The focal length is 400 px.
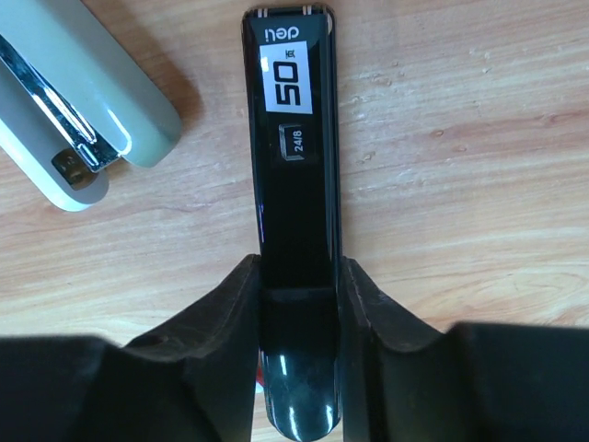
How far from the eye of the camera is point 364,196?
16.6cm

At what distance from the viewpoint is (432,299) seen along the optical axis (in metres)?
0.188

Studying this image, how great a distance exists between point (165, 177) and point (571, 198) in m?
0.170

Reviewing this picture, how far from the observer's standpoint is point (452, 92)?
145 mm

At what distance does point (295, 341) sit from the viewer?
0.142 m

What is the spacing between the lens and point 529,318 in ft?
0.628

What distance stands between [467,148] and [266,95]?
83 mm

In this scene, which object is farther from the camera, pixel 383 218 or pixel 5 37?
pixel 383 218

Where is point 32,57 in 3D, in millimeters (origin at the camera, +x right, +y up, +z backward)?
(-78, 49, -117)

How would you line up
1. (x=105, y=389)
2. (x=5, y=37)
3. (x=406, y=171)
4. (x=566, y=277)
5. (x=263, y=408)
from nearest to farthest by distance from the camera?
(x=105, y=389), (x=5, y=37), (x=406, y=171), (x=566, y=277), (x=263, y=408)

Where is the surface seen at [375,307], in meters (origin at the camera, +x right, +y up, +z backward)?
(0.019, -0.020, -0.092)

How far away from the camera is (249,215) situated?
0.171 m

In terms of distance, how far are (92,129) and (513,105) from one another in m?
0.151

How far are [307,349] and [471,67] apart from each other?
0.118 meters

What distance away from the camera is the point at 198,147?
15.8 centimetres

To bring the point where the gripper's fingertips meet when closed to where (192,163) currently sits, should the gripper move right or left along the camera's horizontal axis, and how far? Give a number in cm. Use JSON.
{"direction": "left", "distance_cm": 3.7}

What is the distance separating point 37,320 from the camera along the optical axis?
0.202 meters

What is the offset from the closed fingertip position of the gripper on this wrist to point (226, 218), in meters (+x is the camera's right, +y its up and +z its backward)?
(-0.025, 0.018, -0.023)

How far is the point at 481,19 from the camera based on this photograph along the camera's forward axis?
134mm

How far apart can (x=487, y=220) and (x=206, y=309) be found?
0.130 m

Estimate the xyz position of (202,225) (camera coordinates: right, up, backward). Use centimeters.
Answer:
(-4.0, -0.2, -17.4)

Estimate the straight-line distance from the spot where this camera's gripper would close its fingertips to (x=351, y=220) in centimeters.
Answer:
4.0

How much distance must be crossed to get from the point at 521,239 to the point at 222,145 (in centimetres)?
13.5

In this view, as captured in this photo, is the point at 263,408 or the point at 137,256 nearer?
the point at 137,256

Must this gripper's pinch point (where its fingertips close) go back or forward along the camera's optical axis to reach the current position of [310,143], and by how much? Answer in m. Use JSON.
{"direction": "back", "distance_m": 0.021}

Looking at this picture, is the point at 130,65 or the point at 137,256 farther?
the point at 137,256

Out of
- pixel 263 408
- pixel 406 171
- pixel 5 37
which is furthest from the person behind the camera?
pixel 263 408
